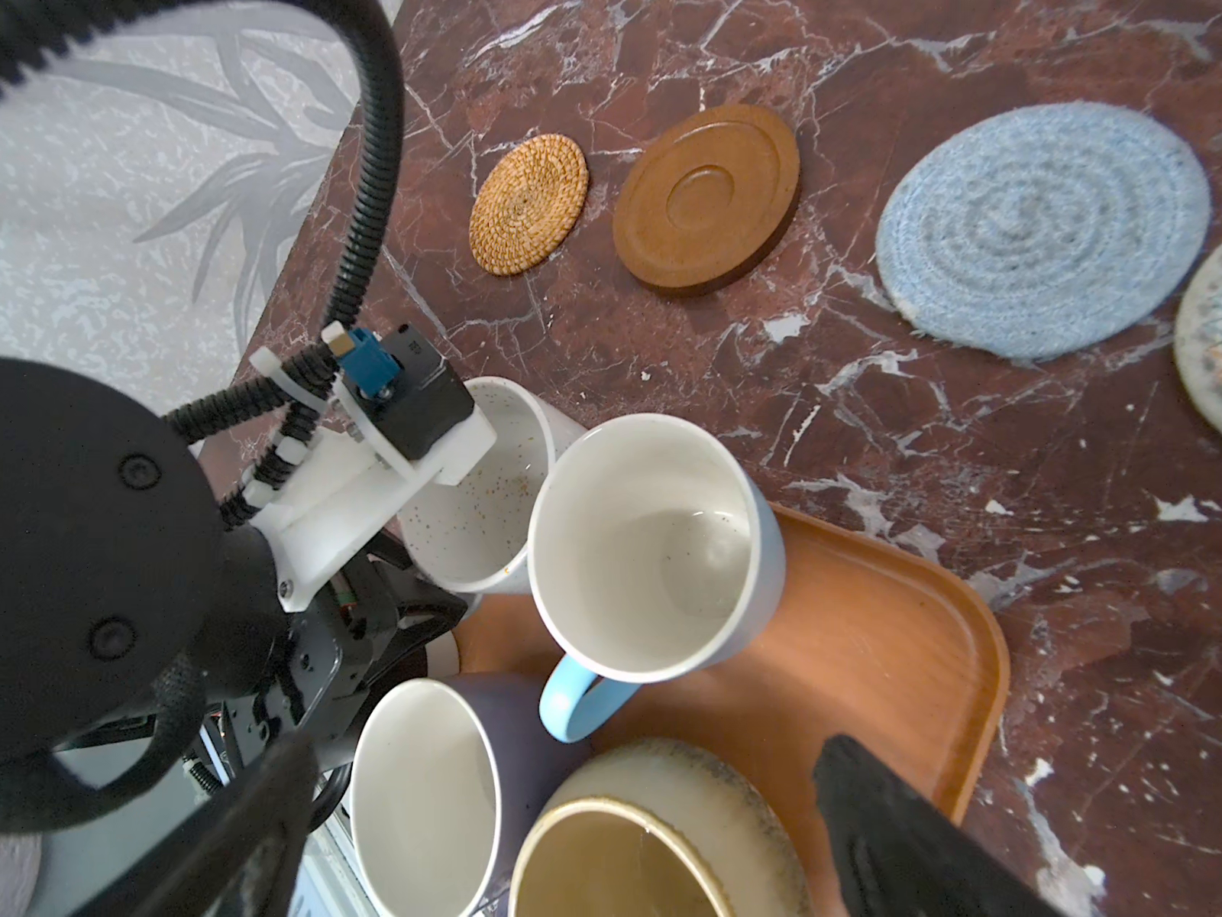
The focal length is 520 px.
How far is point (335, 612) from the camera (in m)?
0.17
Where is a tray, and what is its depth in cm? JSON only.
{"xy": [876, 628], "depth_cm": 21.7}
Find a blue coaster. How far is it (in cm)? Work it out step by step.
Pixel: (1042, 230)
Endpoints: (999, 114), (1089, 345)
Apparent size = √((1089 − 999)² + (345 − 114)²) = 248 px
Physical size ≈ 10.9 cm
Distance from the camera = focal length × physical size / apparent size = 520 × 10.9 / 248 = 22.9 cm
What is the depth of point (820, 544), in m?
0.23
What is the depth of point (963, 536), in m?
0.21
